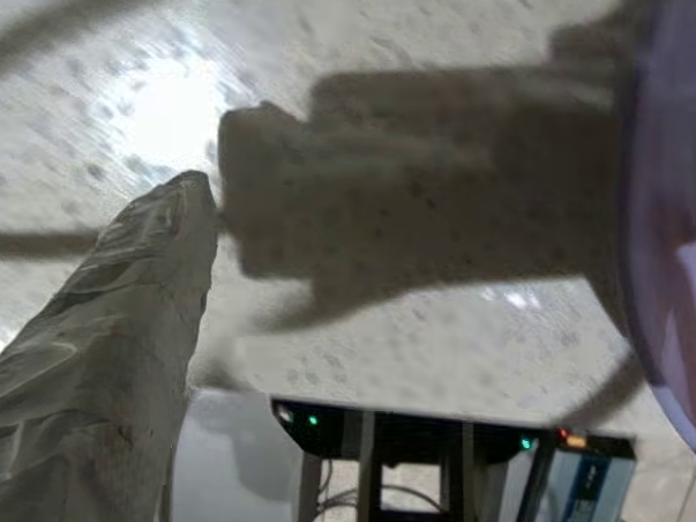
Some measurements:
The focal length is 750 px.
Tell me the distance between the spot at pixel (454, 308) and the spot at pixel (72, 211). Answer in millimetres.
78 mm.
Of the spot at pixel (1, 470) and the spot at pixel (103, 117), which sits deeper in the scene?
The spot at pixel (103, 117).
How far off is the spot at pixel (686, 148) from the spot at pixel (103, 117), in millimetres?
108 mm.
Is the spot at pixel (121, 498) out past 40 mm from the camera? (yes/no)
Yes.
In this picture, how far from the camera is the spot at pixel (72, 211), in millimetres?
152 mm.
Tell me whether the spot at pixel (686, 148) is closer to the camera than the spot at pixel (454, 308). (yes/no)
Yes.
